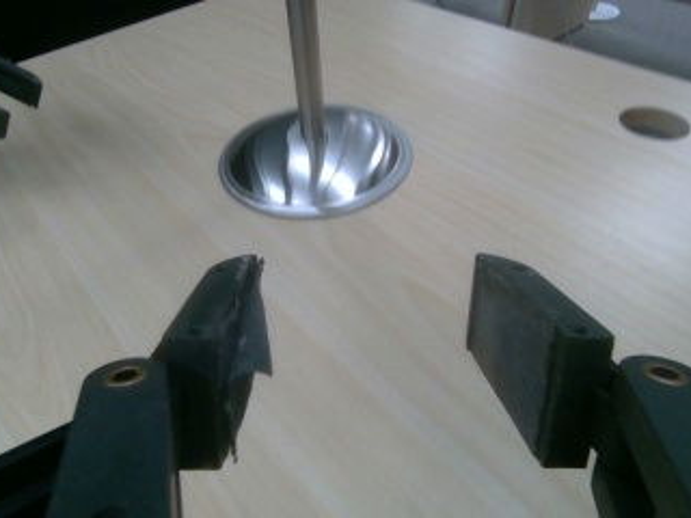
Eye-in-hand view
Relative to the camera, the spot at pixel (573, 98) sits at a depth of 41cm.
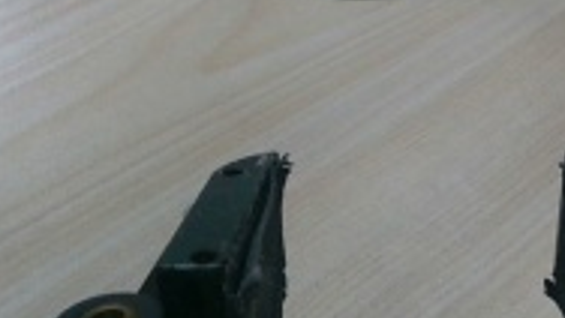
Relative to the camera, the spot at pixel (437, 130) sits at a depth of 20cm.
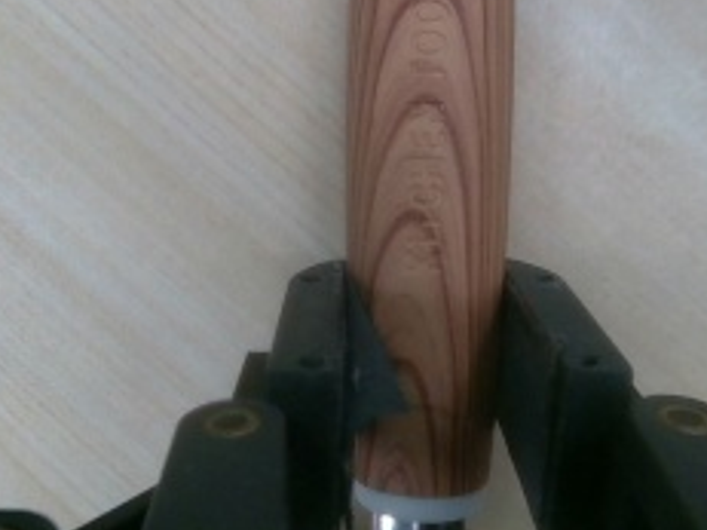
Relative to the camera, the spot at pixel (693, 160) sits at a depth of 11cm.
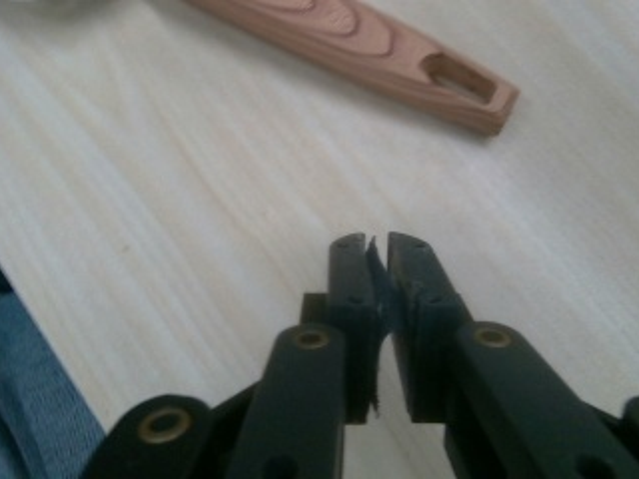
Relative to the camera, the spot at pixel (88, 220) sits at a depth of 15cm.
